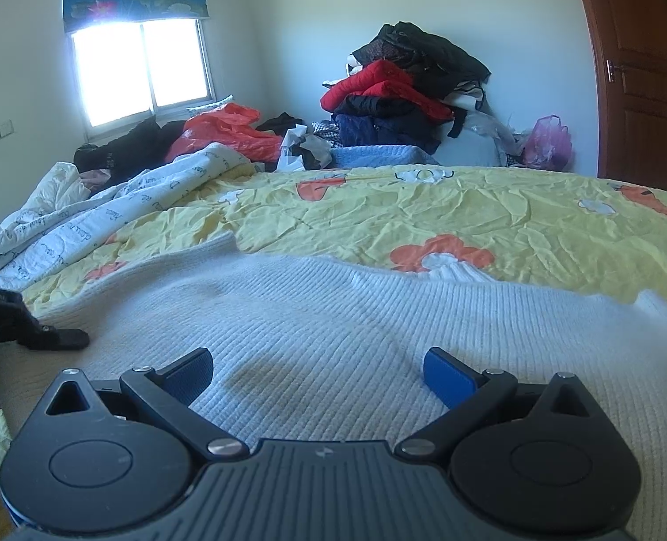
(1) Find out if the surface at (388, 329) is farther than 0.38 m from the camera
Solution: No
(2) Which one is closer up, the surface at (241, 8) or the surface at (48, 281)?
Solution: The surface at (48, 281)
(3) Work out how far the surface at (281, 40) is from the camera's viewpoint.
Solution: About 2.24 m
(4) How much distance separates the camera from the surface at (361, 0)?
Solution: About 1.75 m
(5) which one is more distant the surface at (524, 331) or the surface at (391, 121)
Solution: The surface at (391, 121)
